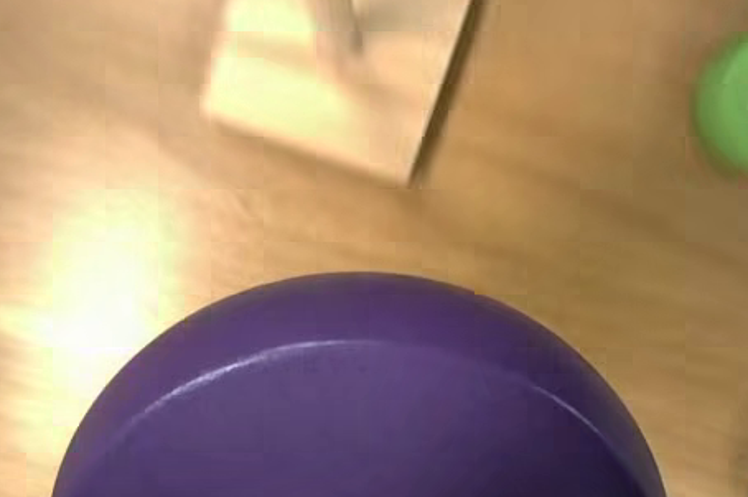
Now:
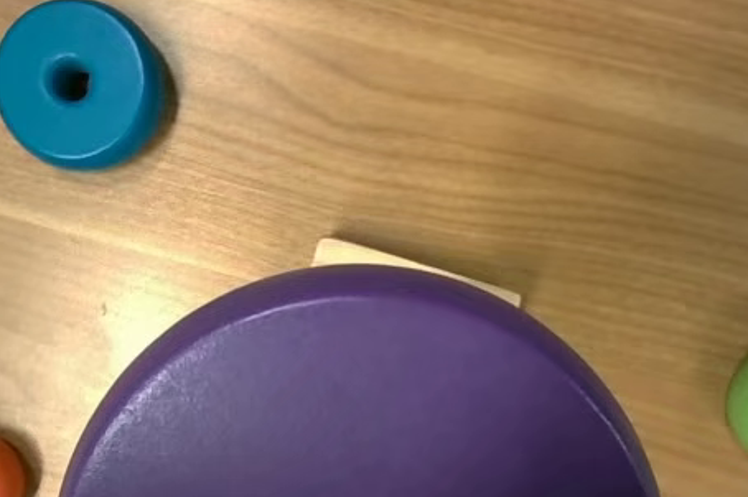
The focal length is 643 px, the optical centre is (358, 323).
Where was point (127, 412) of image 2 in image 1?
moved
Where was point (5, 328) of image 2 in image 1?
out of view
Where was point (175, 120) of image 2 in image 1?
out of view
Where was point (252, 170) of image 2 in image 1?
out of view
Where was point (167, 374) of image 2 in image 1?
moved
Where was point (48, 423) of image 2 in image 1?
out of view
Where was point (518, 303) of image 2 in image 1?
out of view
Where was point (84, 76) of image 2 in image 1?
out of view
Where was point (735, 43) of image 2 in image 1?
out of view
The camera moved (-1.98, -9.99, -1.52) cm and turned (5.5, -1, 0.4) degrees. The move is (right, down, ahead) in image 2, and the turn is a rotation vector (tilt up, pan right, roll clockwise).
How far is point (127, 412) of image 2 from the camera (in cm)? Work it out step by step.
Match in image 1: it moved, so can't triangulate
Depth ~ 6.8 cm
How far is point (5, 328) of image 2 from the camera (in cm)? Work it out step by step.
Match in image 1: out of view, so can't triangulate
Depth ~ 28.1 cm
